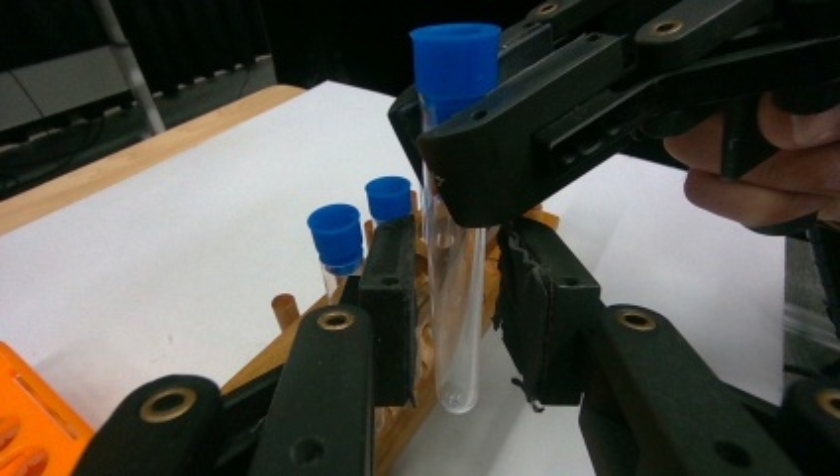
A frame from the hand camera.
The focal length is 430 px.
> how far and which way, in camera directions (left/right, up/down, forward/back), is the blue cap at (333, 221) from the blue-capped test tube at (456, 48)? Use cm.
Left: 3 cm; down: 2 cm; forward: 7 cm
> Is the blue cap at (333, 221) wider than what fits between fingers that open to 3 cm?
No
